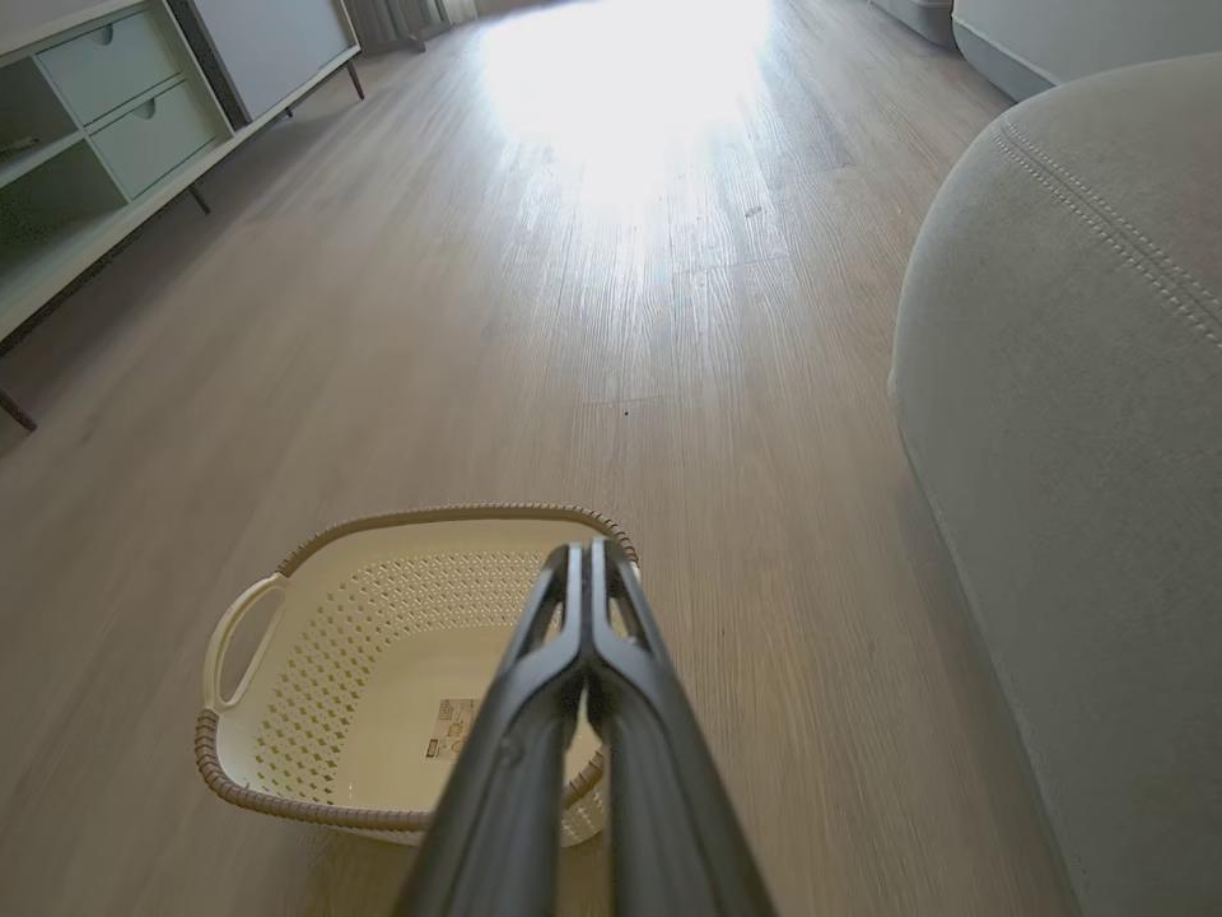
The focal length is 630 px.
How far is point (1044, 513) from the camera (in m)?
0.333
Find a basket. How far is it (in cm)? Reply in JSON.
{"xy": [251, 713], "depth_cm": 43.3}
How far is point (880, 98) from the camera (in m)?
1.270
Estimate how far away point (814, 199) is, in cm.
104.1
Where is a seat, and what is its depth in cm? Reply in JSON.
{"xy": [1142, 420], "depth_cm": 26.1}
